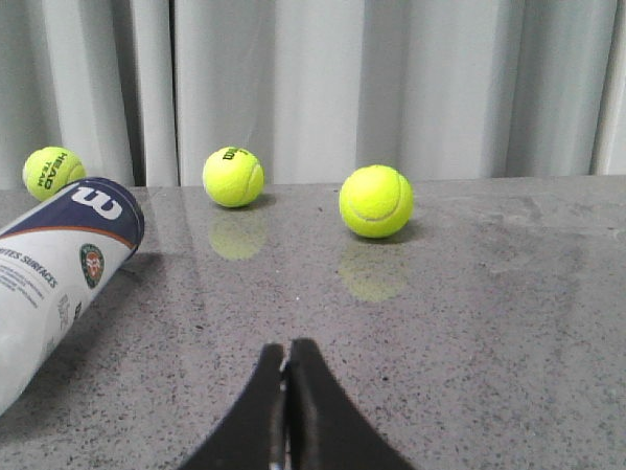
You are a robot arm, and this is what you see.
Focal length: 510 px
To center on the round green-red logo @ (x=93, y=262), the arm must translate left.
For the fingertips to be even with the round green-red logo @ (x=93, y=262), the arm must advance 214 mm.
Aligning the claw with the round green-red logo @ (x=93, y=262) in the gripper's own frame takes 130 mm left and 61 mm down.
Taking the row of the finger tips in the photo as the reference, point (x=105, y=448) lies below it.
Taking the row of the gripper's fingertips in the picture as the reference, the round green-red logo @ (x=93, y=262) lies above it.
